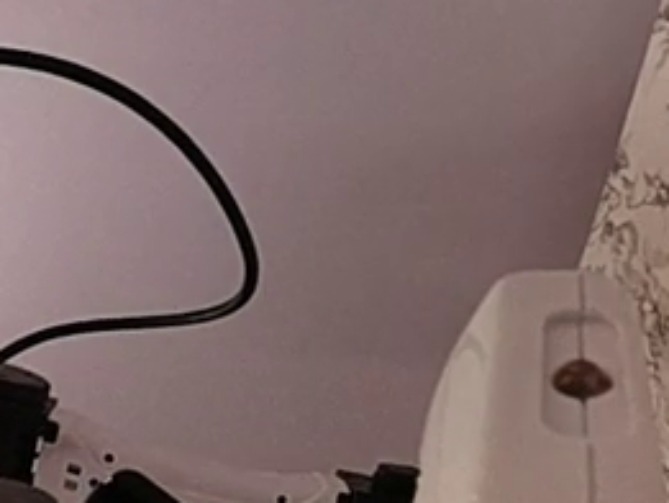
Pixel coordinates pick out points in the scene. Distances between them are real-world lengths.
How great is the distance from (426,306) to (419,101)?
177 mm

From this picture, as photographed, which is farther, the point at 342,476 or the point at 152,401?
the point at 152,401

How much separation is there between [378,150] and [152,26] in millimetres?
218

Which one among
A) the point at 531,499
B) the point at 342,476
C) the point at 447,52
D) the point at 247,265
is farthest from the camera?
the point at 247,265

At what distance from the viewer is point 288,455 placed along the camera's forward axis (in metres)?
0.814

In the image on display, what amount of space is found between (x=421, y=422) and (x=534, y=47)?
1.133 ft

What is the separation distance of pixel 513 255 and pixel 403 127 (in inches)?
5.69

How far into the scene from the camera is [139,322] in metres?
0.783

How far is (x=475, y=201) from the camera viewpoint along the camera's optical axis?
0.738 metres

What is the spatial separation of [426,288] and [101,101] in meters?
0.322

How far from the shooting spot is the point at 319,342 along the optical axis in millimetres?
778

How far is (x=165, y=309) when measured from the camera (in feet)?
2.557

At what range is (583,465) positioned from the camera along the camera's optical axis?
6.6cm

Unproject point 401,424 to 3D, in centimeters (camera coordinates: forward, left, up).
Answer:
(79.4, -5.7, -15.7)

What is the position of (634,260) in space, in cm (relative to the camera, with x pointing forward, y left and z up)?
(56.4, -19.8, -0.9)

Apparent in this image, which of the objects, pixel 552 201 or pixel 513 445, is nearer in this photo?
pixel 513 445

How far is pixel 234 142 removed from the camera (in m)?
0.740

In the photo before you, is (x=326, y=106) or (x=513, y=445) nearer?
(x=513, y=445)

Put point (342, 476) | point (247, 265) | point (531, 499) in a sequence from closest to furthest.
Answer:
point (531, 499) → point (342, 476) → point (247, 265)

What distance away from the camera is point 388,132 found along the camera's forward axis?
73.0 cm

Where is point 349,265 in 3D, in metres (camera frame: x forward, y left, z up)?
(0.758, -0.013, -0.012)

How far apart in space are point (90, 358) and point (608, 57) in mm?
533

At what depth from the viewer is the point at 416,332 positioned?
0.770m
